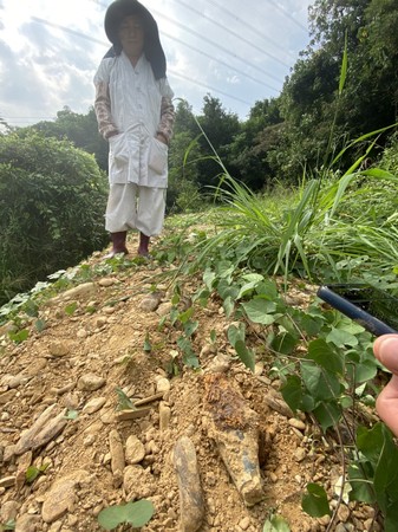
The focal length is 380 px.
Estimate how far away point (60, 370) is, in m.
1.291
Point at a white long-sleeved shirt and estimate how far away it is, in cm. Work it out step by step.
Pixel: (134, 119)
Edges: (122, 52), (145, 186)
Span in the image = sqrt((145 - 122)^2 + (186 - 52)^2) = 136 px
True span ≈ 82.9 cm
Depth = focal length * true span / span in the image = 380 * 82.9 / 136 = 231.6 cm
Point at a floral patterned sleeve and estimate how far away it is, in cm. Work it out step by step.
Pixel: (104, 110)
Edges: (99, 82), (108, 137)
Span in the image = sqrt((108 - 99)^2 + (137 - 82)^2) = 56 px
True span ≈ 34.0 cm
Depth = focal length * true span / span in the image = 380 * 34.0 / 56 = 230.7 cm
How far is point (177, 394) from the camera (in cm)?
109.7
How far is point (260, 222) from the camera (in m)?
1.768
